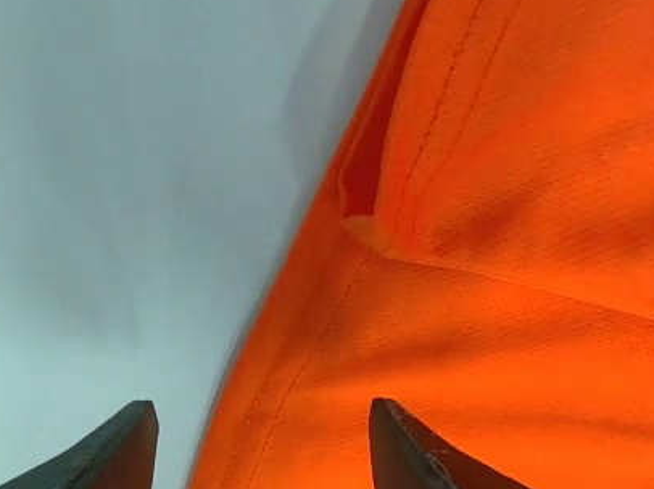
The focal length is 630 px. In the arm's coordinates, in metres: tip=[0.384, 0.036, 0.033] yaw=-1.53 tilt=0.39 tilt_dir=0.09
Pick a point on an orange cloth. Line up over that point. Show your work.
Orange cloth: pixel (554, 174)
Going straight down, the gripper lands at: (259, 365)
Error right in the picture ~ 0.066 m
Error up in the picture ~ 0.051 m
Picture right, in the arm's axes = (cos(yaw), sin(yaw)) = (cos(-1.53), sin(-1.53)) = (0.041, -0.999)
Picture up, in the arm's axes = (-sin(yaw), cos(yaw)) = (0.999, 0.041)
Move = error right * picture right + error up * picture up = 0.066 * (0.041, -0.999) + 0.051 * (0.999, 0.041) = (0.054, -0.064) m
Goal = tip + move = (0.384, 0.036) + (0.054, -0.064) = (0.438, -0.028) m
Distance to move = sqrt(0.054**2 + (-0.064)**2) = 0.084 m
Lined up before the move (within 0.02 m)? 0.084 >= 0.02, so no
